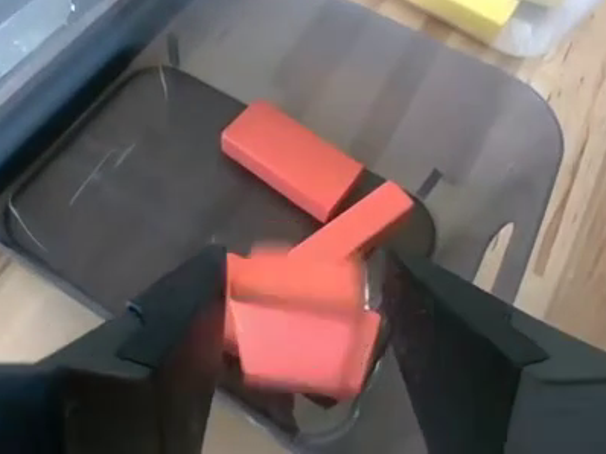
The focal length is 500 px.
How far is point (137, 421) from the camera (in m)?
0.050
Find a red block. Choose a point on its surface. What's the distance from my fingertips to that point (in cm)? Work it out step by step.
Where the fingertips would meet: pixel (312, 270), depth ≈ 11.0 cm
Red block: pixel (279, 150), depth ≈ 22.5 cm
Ahead = object depth − fingertip depth = 22.5 − 11.0 = 11.5 cm
Right of the fingertips ≈ -0.4 cm
Down from the fingertips ≈ -3.5 cm
Distance = √(ahead² + right² + down²) = √(11.5² + (-0.4)² + (-3.5)²) = 12.0 cm
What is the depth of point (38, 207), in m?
0.219
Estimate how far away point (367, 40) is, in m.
0.186
